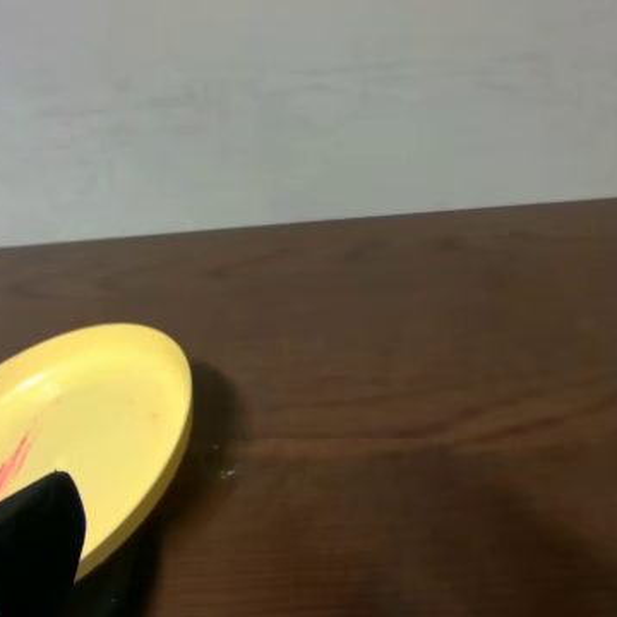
Q1. Are the gripper fingertips closer than 20 centimetres to the yellow plate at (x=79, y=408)? Yes or no?
A1. No

